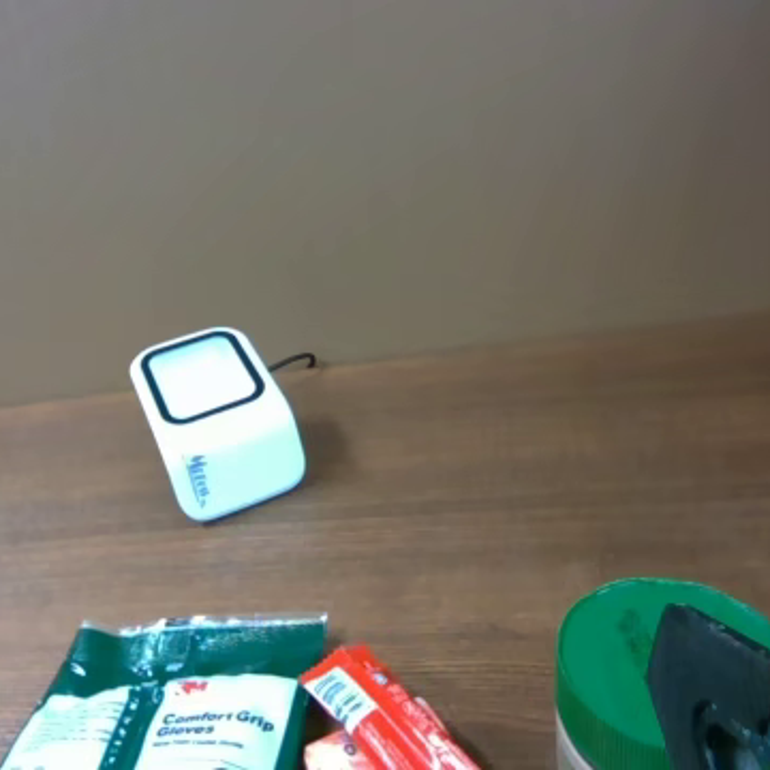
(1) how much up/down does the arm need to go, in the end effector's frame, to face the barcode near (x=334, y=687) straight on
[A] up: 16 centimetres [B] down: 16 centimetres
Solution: [B]
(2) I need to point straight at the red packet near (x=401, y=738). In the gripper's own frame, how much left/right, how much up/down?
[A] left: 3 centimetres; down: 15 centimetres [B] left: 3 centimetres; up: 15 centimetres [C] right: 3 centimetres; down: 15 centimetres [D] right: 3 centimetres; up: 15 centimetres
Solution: [C]
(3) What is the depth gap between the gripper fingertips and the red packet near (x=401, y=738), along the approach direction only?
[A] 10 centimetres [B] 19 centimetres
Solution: [A]
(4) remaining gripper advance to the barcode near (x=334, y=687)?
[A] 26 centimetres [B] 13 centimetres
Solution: [B]
